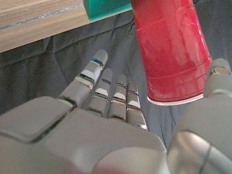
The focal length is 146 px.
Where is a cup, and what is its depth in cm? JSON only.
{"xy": [175, 37], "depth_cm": 15.3}
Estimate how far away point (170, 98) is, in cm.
16.5
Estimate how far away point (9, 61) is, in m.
0.566
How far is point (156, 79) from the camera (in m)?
0.170
